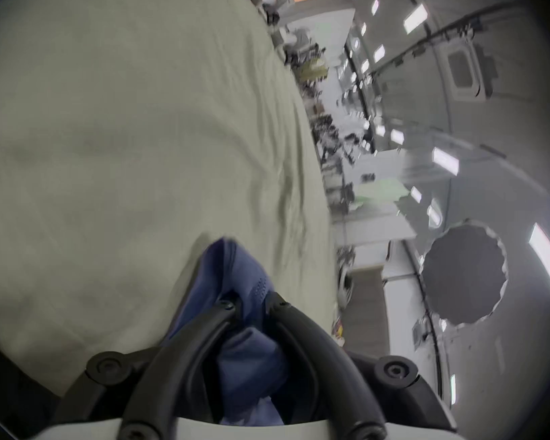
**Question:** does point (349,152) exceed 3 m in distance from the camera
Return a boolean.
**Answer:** True

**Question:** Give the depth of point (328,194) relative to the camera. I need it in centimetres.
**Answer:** Maybe 494.8 cm.

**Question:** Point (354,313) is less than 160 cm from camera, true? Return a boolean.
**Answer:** True

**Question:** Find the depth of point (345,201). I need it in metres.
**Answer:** Somewhere near 4.157 m.

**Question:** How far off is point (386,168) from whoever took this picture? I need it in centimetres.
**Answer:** 535.1 cm from the camera.

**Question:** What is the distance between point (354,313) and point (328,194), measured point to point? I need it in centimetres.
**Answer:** roughly 413.5 cm

